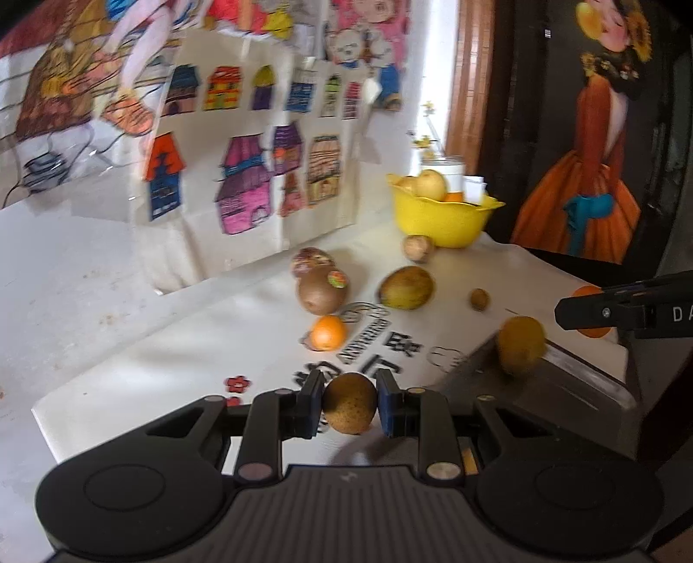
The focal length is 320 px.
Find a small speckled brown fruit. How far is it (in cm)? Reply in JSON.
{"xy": [350, 403], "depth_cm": 12.9}
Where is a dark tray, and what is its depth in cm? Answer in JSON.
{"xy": [563, 373], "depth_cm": 30.2}
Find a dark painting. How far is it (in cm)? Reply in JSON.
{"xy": [598, 173], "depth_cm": 74.9}
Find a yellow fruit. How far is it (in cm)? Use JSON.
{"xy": [520, 344], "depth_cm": 28.2}
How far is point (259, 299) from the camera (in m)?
0.373
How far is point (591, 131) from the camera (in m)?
0.675
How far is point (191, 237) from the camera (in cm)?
29.7
